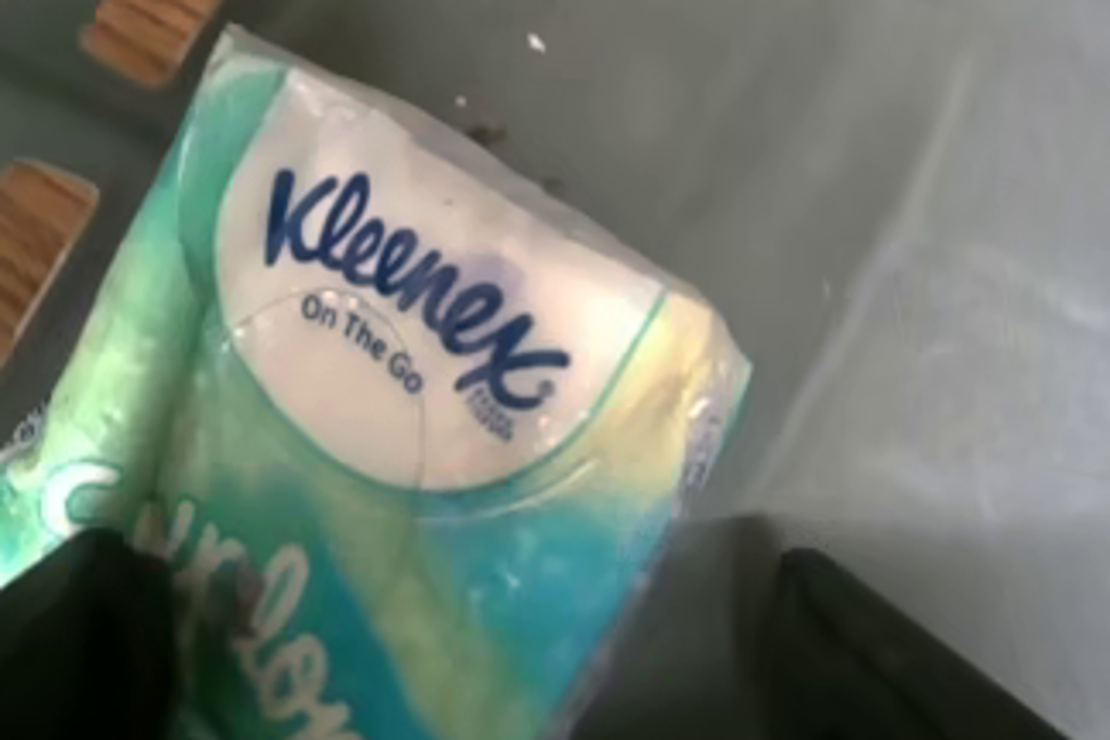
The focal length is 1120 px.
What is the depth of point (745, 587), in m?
0.10
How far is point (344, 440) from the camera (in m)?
0.08
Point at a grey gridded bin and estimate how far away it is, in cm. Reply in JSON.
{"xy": [1056, 101], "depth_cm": 9.9}
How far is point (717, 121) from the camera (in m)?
0.11
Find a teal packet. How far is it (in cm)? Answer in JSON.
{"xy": [395, 402], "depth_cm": 7.8}
